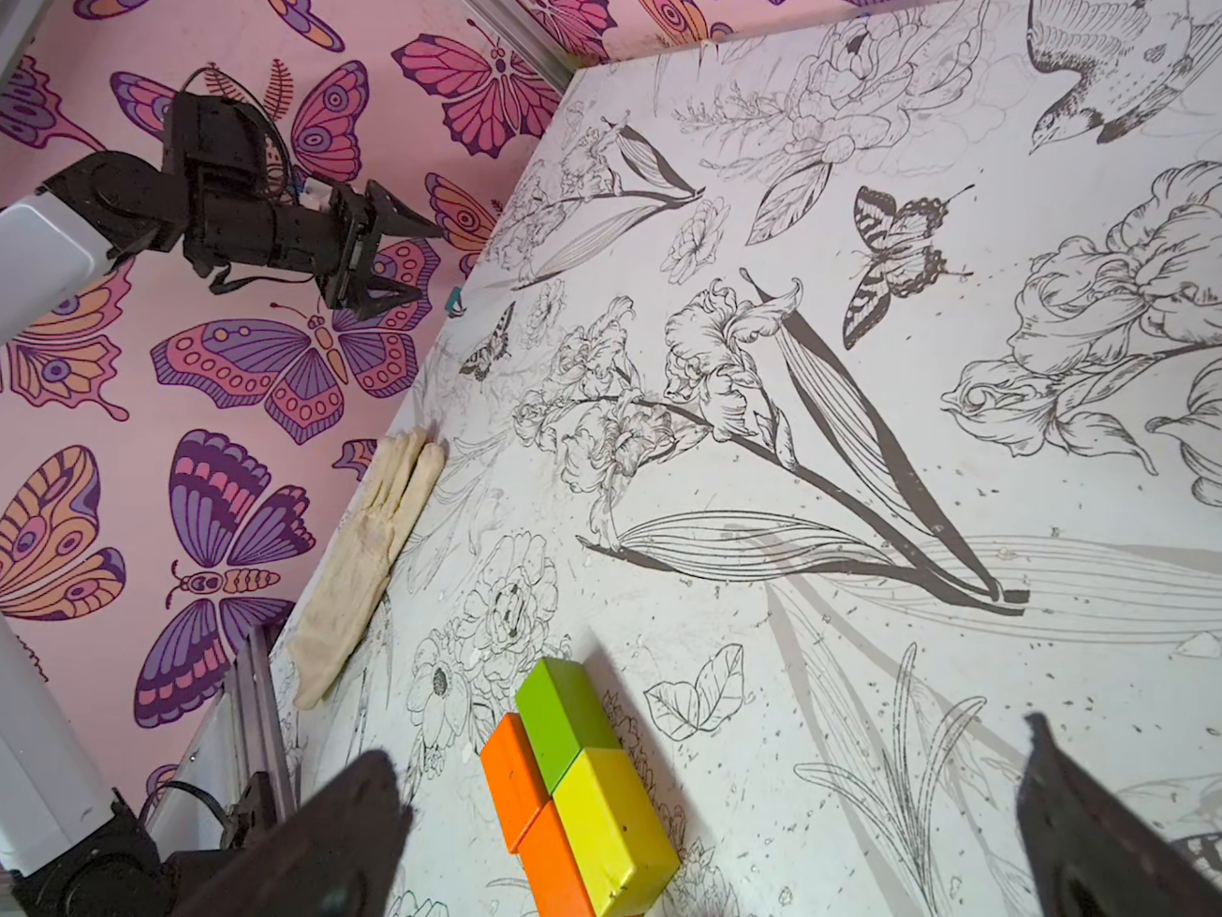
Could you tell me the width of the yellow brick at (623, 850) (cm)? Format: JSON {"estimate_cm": 4.1}
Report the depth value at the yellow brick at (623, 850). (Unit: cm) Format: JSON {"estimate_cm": 27.3}
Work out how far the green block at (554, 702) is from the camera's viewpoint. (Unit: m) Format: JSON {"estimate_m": 0.333}
